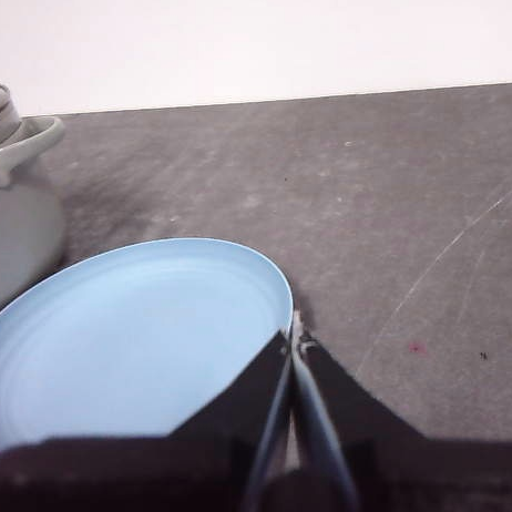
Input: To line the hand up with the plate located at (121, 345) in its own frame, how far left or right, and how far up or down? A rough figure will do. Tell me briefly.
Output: You'd move 0.11 meters to the left and 0.10 meters down.
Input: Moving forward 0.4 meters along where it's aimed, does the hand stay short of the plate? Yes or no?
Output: no
